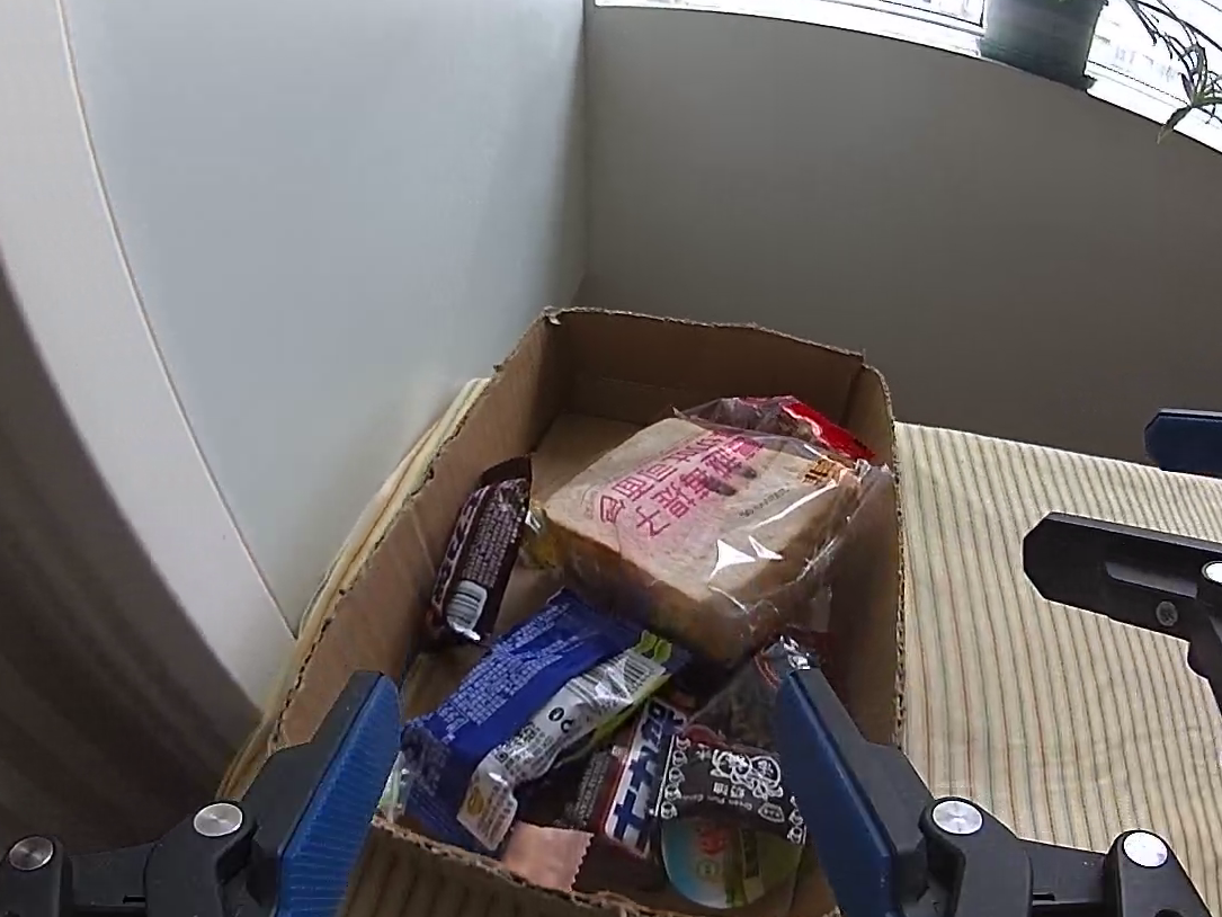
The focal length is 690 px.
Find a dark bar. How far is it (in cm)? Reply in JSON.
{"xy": [483, 563], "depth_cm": 24.3}
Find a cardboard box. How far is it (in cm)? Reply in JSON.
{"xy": [877, 530], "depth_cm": 24.3}
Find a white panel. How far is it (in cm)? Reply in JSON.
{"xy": [331, 124], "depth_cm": 22.5}
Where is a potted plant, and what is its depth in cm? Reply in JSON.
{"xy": [1046, 11], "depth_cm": 45.7}
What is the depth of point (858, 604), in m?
0.238
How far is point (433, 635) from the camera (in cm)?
24.7
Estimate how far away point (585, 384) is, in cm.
35.5
